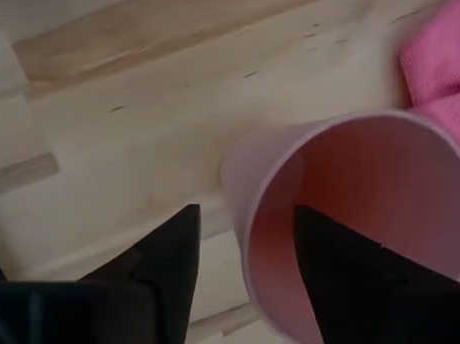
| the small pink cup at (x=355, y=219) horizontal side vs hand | Right |
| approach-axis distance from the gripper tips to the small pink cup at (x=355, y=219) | 1.5 in |
